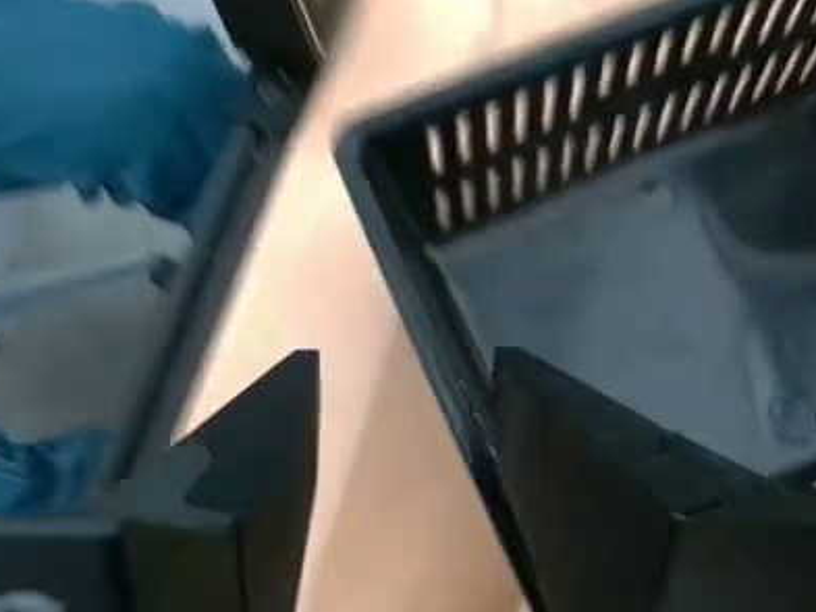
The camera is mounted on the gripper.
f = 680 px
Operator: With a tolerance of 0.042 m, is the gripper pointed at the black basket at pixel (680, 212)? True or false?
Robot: False
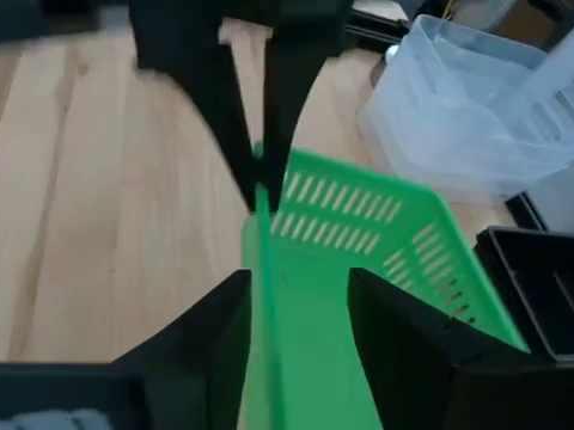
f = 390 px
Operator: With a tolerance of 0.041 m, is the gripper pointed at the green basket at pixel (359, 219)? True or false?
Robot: False
